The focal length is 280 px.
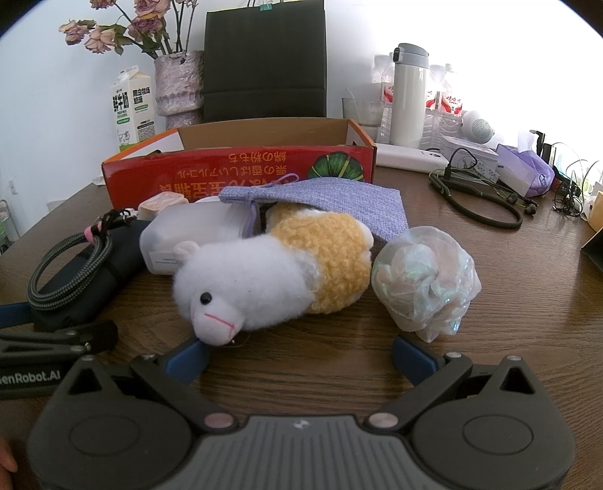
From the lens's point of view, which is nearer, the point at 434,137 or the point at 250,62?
the point at 250,62

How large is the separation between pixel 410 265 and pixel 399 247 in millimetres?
15

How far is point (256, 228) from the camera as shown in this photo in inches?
7.43

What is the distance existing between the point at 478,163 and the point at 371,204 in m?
0.340

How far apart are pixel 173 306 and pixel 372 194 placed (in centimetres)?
18.0

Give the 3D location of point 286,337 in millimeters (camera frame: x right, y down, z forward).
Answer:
(-9, 39, 164)

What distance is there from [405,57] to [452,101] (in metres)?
0.180

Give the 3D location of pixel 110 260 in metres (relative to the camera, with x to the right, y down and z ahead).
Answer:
(-0.146, -0.009, 0.178)

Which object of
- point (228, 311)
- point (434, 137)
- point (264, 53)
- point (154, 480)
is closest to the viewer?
point (154, 480)

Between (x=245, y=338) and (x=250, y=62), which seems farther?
(x=250, y=62)

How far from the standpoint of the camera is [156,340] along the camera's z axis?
0.523ft

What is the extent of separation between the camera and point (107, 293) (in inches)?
6.78

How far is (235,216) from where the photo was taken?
7.67 inches

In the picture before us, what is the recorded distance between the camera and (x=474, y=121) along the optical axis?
0.461 meters

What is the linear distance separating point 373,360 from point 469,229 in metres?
0.214

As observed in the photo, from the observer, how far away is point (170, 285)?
0.655ft

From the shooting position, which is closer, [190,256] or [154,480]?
[154,480]

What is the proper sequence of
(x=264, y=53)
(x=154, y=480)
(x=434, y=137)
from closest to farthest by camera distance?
(x=154, y=480) < (x=264, y=53) < (x=434, y=137)

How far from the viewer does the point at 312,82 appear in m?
0.440

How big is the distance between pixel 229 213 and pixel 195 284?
7.6 cm

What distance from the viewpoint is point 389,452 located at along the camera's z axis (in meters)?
0.045

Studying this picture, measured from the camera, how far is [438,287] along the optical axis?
12.7 centimetres

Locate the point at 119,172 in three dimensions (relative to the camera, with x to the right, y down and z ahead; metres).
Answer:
(-0.220, -0.119, 0.270)
